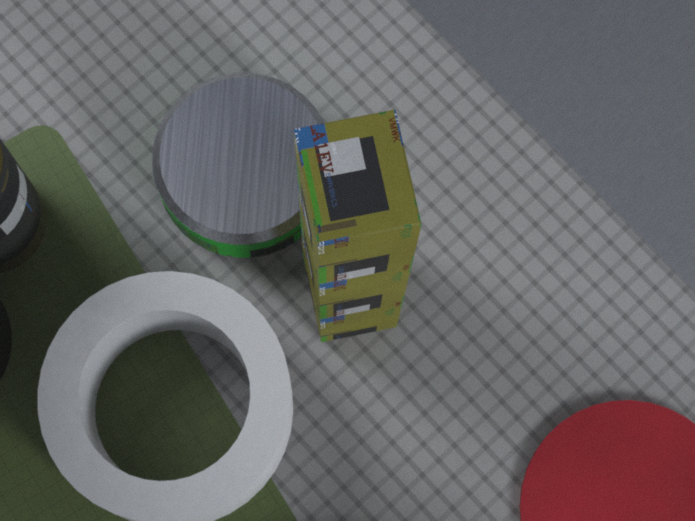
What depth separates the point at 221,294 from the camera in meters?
0.649

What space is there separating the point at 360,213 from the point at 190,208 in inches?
7.15

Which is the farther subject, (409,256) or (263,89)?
(263,89)

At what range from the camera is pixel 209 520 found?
0.663 m

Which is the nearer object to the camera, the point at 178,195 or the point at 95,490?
the point at 95,490

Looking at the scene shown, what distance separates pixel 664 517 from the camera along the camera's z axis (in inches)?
26.45

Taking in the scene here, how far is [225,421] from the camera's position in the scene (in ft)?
2.242

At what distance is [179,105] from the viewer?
683 mm

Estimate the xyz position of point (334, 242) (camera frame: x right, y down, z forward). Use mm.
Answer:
(-4, -6, 507)

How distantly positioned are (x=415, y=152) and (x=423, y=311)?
0.081 metres

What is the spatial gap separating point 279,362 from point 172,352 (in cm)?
7.3

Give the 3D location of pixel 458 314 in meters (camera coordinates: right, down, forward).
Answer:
(0.054, 0.026, 0.697)

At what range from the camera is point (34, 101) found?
2.361ft

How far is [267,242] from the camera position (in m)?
0.675

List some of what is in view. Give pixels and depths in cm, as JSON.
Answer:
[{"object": "can", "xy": [233, 163], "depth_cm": 67.7}]

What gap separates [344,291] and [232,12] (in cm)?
20.6

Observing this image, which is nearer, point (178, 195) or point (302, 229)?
point (302, 229)

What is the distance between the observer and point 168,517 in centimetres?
62.5
